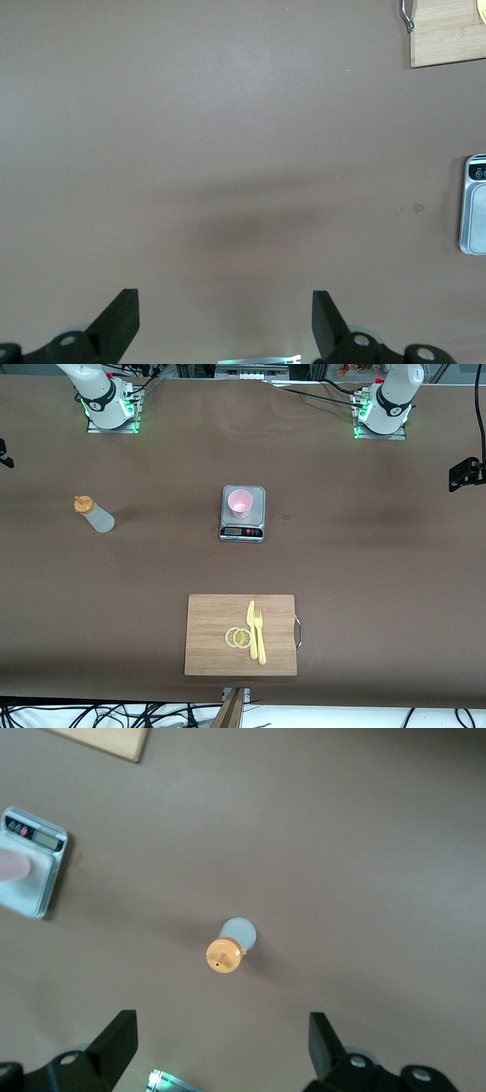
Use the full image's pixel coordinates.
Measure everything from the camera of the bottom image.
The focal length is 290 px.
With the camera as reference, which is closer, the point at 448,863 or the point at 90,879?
the point at 448,863

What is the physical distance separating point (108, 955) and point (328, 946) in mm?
469

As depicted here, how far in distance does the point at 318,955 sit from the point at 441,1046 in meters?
0.302

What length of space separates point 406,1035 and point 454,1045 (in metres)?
0.089

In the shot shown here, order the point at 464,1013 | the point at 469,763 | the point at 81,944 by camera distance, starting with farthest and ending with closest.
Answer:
the point at 81,944
the point at 464,1013
the point at 469,763

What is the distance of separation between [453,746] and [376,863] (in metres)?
0.231

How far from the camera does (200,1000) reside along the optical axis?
628 mm

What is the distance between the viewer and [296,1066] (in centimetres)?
62.2

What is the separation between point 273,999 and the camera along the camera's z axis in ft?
1.991

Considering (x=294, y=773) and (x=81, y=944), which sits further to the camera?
(x=81, y=944)

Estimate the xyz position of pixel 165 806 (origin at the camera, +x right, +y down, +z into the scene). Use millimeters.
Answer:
(-158, -210, 580)

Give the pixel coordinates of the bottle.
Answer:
[230,946]

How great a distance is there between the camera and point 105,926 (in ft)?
2.078

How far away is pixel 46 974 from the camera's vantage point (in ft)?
2.196

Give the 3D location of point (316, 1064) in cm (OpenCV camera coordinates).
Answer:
(3.2, 6.9, 13.1)

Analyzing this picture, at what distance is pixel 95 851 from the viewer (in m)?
0.612

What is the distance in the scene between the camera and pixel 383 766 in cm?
51.9

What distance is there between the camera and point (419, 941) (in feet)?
1.813
